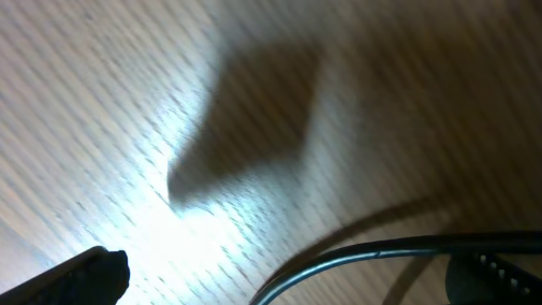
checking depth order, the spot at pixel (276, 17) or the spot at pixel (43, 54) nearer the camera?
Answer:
the spot at pixel (276, 17)
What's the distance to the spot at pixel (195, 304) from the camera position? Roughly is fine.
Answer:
5 inches
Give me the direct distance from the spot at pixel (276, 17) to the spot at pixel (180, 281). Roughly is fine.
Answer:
4 inches
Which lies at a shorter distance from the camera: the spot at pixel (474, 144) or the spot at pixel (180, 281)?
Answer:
the spot at pixel (474, 144)
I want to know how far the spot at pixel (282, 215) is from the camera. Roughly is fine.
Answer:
4 inches
